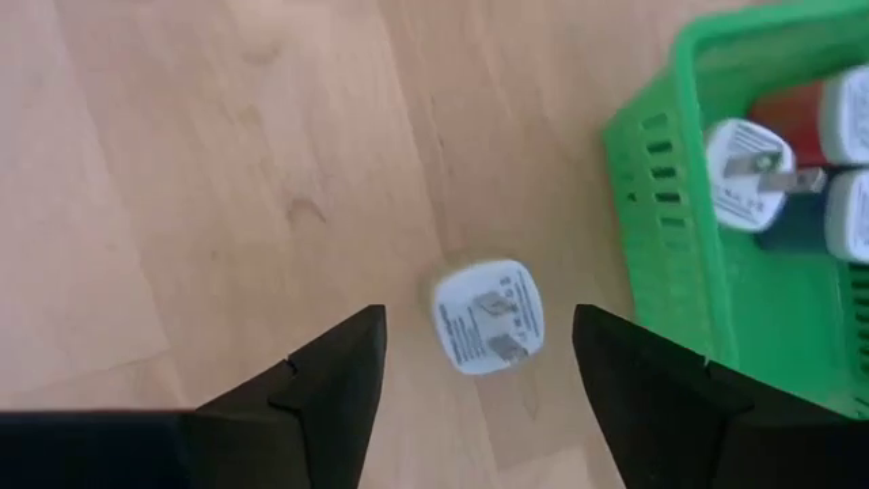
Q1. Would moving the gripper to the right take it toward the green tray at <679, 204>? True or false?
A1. true

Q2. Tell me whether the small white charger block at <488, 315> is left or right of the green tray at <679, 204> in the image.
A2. left

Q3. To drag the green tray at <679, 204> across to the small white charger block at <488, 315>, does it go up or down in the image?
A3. down

